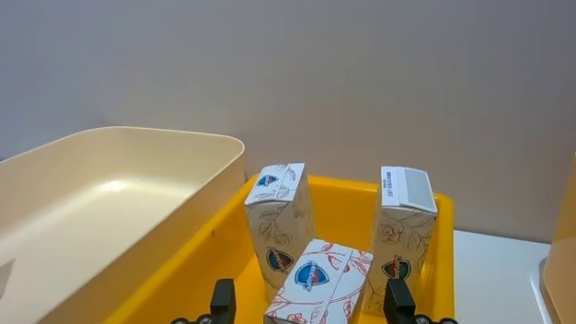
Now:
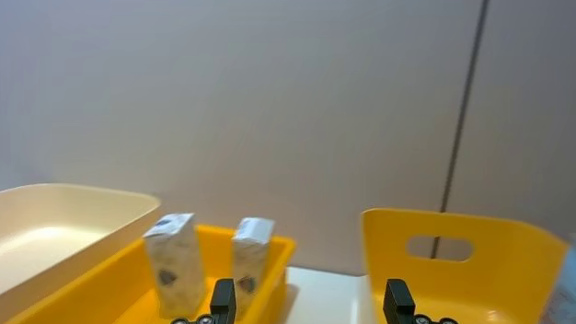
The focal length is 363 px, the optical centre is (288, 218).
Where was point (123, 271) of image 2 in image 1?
[215, 249]
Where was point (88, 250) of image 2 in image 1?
[167, 223]
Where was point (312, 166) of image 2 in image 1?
[469, 82]
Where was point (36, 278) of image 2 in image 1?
[104, 273]
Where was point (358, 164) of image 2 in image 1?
[550, 74]
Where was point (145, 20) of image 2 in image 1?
out of view
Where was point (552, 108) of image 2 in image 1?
out of view
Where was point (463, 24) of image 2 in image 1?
out of view
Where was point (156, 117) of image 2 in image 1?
[234, 25]
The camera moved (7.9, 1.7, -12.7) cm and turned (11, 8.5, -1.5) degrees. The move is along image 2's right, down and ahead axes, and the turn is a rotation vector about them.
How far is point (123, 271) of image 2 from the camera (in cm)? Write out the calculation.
Same point in image 1: (215, 249)
Lens distortion: small
With the camera's turn undone = (215, 249) rotated by (-11, -8.5, 1.5) degrees = (151, 322)
Shift in y = 322 − 271 = 51 px
Pixels from centre = 322 − 218 = 104 px
Depth = (focal length × move down − pixels from centre × move ahead) ÷ shift = (363 × 1.7 − 104 × (-12.7)) ÷ 51 = (617.1 − (-1320.8)) ÷ 51 = 1937.9 ÷ 51 = 38.0 cm
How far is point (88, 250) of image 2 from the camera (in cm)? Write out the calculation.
Same point in image 1: (167, 223)
Lens distortion: small
With the camera's turn undone = (167, 223) rotated by (-11, -8.5, 1.5) degrees = (99, 292)
Shift in y = 292 − 250 = 42 px
Pixels from centre = 292 − 218 = 74 px
Depth = (focal length × move down − pixels from centre × move ahead) ÷ shift = (363 × 1.7 − 74 × (-12.7)) ÷ 42 = (617.1 − (-939.8)) ÷ 42 = 1556.9 ÷ 42 = 37.1 cm
